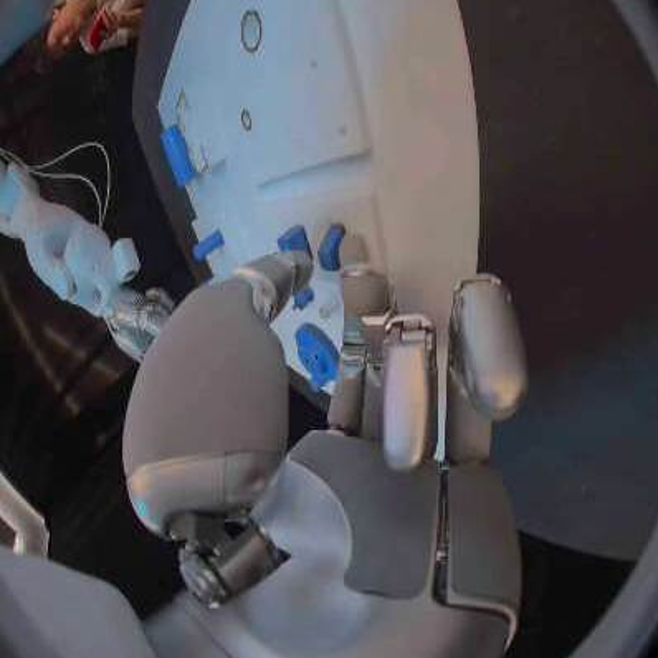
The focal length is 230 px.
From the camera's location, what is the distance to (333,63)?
7.4cm

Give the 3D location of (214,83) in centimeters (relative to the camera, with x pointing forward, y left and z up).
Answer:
(12.2, 9.4, 16.0)

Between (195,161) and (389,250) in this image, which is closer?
(389,250)

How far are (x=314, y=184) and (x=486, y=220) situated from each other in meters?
0.101

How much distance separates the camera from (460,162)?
7.5 centimetres

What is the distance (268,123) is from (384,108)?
0.256 feet

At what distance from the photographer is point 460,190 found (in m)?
0.082

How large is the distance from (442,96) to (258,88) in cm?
11.0

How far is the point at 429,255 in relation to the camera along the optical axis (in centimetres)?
10.8

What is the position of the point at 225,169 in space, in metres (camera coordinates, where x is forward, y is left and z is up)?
(0.185, 0.104, 0.127)

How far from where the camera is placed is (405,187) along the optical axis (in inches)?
3.80

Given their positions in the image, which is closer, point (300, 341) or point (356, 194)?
point (356, 194)

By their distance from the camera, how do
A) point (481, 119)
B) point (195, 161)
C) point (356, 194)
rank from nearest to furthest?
point (481, 119)
point (356, 194)
point (195, 161)

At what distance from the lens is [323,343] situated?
221 mm

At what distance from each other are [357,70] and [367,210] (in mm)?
59

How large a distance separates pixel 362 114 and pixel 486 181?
0.203 ft

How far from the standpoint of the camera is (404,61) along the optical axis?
0.063m

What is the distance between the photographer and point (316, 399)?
372 millimetres

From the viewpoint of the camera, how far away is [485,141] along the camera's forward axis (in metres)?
0.064

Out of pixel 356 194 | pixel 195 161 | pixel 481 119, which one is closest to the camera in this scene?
pixel 481 119

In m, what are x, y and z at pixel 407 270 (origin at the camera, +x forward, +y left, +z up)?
(0.122, -0.045, 0.027)

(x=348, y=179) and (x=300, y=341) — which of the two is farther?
(x=300, y=341)

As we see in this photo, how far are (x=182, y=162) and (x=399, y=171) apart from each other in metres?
0.251
